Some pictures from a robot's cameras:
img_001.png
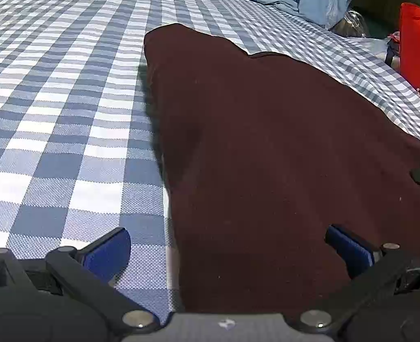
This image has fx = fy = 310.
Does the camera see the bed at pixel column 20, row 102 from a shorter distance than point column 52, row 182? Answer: no
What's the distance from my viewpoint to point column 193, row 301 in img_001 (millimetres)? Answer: 139 mm
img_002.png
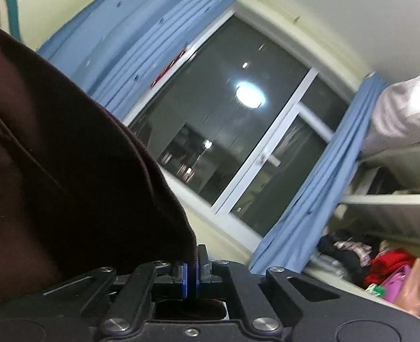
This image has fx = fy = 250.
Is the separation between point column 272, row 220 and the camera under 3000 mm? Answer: yes
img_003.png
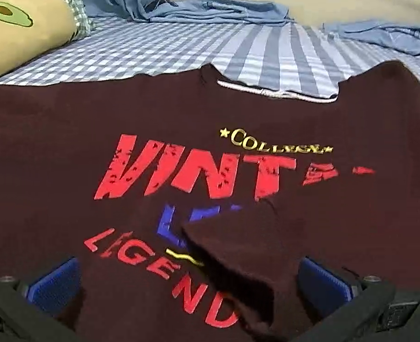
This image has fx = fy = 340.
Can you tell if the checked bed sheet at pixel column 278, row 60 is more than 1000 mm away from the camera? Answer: no
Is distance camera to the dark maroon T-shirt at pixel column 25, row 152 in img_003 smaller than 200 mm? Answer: no
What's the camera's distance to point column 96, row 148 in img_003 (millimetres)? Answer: 297 mm
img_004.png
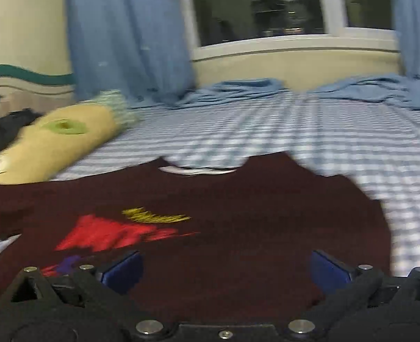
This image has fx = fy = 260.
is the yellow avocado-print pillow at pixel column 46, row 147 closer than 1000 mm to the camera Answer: yes
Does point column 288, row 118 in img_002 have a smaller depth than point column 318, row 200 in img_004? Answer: no
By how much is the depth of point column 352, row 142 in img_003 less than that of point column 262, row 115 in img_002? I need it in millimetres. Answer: 1411 mm
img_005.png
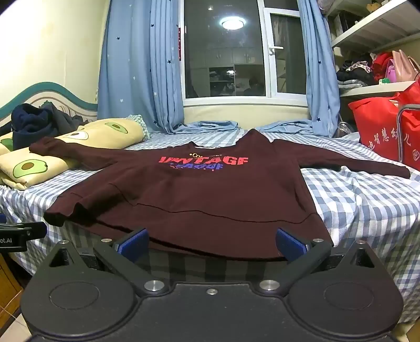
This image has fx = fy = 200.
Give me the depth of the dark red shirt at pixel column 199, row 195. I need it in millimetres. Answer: 294 mm
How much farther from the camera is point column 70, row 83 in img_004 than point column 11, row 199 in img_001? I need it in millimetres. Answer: 1427 mm
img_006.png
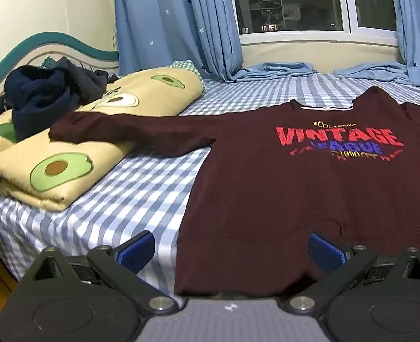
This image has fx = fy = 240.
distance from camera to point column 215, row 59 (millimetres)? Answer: 1400 mm
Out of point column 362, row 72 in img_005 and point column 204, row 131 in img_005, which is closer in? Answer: point column 362, row 72 in img_005
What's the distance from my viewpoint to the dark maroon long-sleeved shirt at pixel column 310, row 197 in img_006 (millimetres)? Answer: 256 mm
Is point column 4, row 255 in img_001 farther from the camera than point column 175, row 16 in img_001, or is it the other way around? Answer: point column 175, row 16 in img_001
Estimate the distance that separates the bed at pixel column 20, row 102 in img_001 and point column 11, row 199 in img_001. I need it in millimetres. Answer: 117 mm
